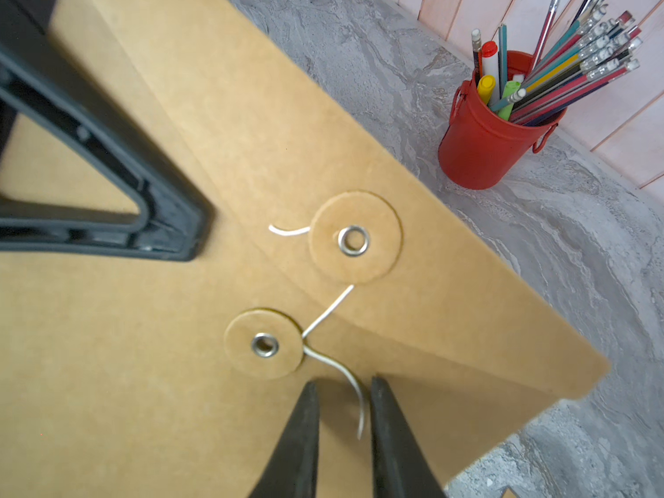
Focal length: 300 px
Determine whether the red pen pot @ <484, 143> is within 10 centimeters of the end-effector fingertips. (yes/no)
No
